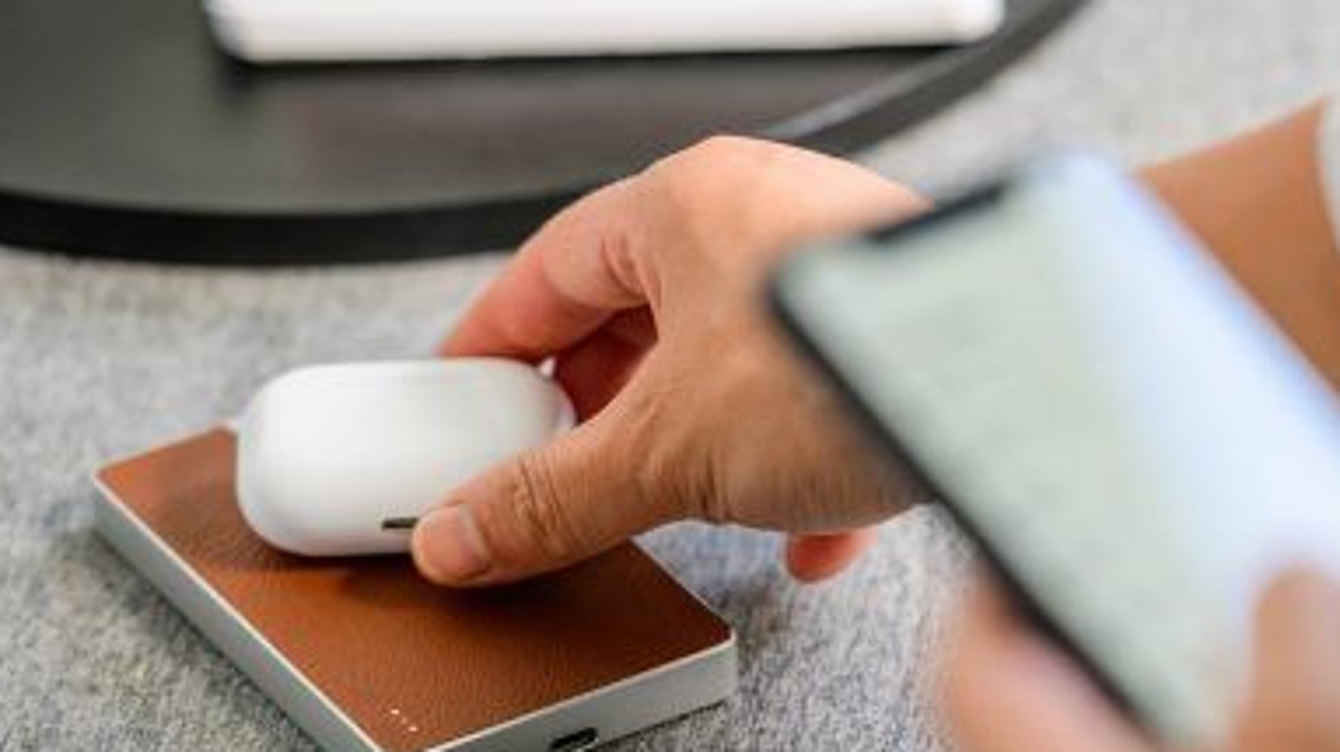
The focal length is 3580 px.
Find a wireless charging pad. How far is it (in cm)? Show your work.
Pixel: (418, 641)
Edges: (103, 529), (718, 697)
Span in the image = sqrt((718 - 103)**2 + (697 - 529)**2) = 638 px
Physical span ~ 10.9 cm
Depth = focal length * physical span / span in the image = 3580 * 10.9 / 638 = 61.2 cm
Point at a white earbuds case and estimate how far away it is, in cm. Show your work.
Pixel: (379, 445)
Edges: (236, 491), (561, 389)
Span in the image = sqrt((561 - 236)**2 + (491 - 389)**2) = 341 px
Physical span ~ 5.8 cm
Depth = focal length * physical span / span in the image = 3580 * 5.8 / 341 = 60.9 cm
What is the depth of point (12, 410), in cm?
69.8
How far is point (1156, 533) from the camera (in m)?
0.446
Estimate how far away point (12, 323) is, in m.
0.723
